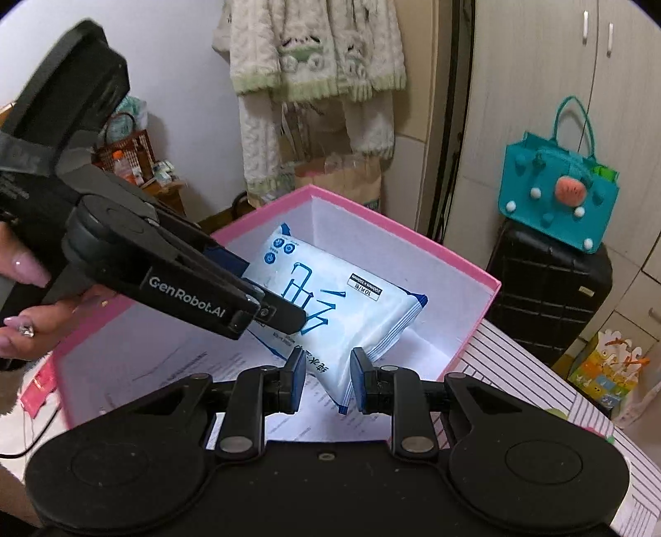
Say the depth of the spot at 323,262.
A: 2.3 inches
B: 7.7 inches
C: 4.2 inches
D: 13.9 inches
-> B
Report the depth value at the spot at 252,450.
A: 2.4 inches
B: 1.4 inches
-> A
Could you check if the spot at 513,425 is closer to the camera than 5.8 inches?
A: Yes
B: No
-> A
